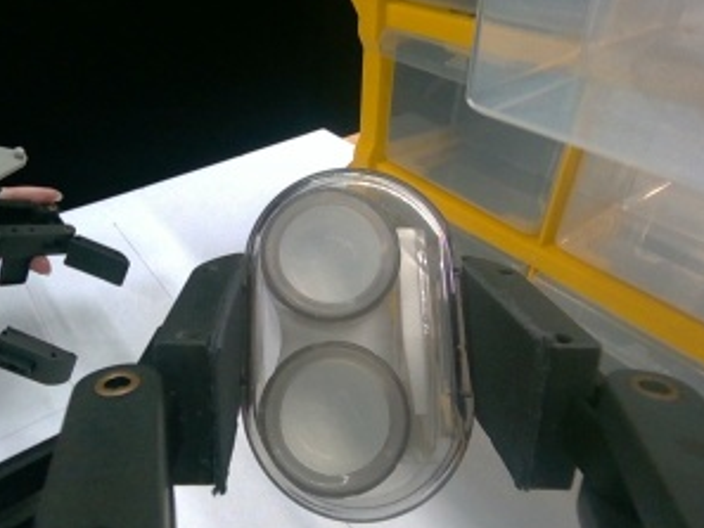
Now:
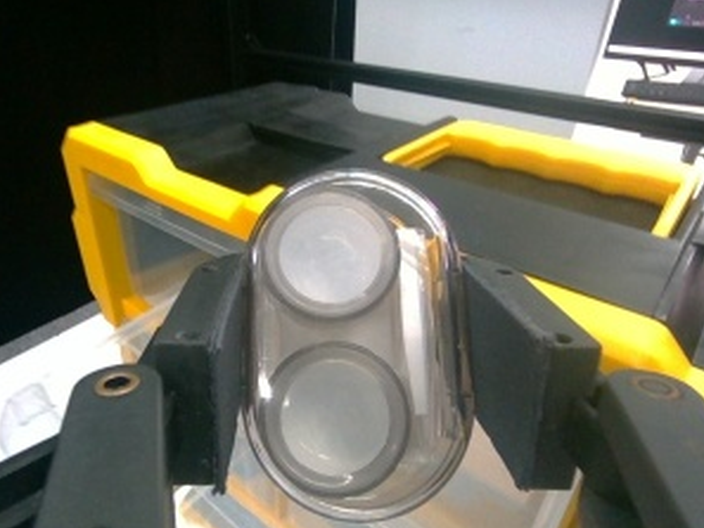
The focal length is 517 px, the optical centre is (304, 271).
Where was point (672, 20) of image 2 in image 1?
out of view
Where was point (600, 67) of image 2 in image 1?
out of view
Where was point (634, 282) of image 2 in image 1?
out of view
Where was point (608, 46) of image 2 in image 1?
out of view
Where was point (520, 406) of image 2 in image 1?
on the gripper
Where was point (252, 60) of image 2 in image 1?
out of view
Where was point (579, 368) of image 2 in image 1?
on the gripper
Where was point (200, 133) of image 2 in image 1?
out of view
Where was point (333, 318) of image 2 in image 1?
moved
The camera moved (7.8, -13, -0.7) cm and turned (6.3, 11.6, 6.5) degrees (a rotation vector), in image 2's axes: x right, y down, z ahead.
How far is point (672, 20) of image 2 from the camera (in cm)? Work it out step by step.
Same point in image 1: out of view, so can't triangulate
Estimated depth ≈ 124.6 cm
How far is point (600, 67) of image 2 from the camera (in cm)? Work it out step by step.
Same point in image 1: out of view, so can't triangulate
Estimated depth ≈ 137.1 cm
